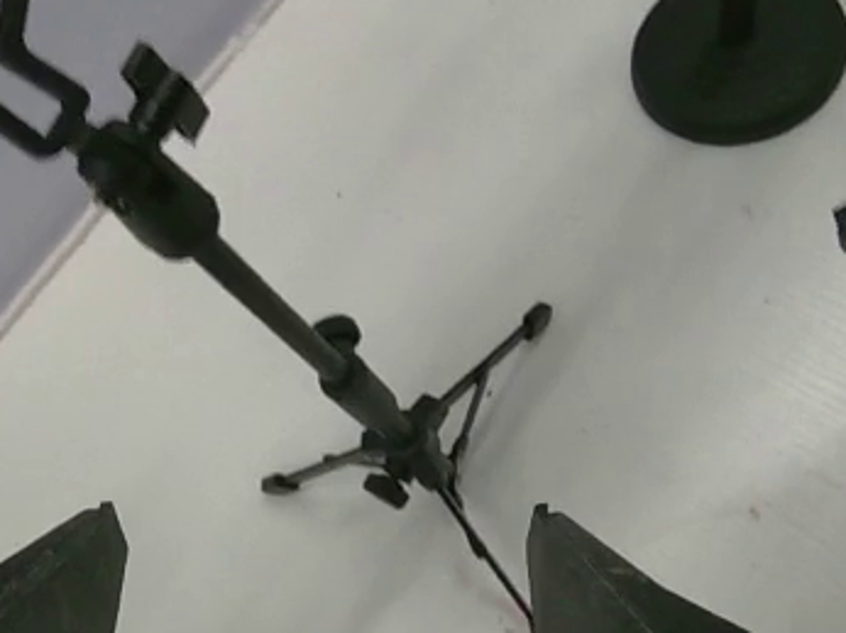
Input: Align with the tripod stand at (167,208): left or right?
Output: left
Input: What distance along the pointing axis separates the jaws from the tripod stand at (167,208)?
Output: 107 millimeters
